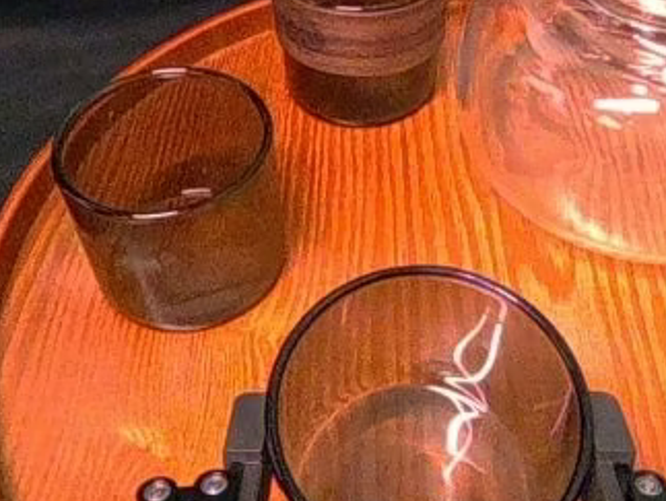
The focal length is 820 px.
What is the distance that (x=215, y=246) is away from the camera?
0.244 metres

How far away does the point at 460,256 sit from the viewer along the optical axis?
0.937ft

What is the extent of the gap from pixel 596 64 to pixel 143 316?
0.533 ft

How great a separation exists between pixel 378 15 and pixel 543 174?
8.3 cm

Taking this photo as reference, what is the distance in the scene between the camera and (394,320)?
19.4 centimetres

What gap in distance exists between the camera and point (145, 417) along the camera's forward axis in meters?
0.253

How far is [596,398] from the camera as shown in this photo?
17.4 centimetres

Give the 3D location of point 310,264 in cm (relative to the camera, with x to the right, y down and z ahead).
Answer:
(-0.7, 0.5, 28.7)

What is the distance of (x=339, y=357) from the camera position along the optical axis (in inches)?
7.63

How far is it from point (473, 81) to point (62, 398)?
0.168 meters

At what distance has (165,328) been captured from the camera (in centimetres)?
27.0

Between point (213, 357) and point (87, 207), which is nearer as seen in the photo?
point (87, 207)

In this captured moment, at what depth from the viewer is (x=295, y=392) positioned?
18.7 cm

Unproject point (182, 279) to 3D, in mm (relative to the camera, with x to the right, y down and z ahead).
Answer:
(-45, 8, 250)

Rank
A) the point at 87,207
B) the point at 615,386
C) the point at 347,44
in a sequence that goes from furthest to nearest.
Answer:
the point at 347,44 → the point at 615,386 → the point at 87,207

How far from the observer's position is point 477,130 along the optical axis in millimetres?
282

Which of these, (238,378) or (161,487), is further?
(238,378)

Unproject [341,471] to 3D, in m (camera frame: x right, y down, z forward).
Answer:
(0.002, 0.053, 0.200)

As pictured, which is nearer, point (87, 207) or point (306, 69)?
point (87, 207)

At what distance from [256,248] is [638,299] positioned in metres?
0.128

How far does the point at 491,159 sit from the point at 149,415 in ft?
0.455

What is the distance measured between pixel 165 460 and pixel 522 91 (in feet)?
0.513

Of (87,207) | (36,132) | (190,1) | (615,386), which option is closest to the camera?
(87,207)
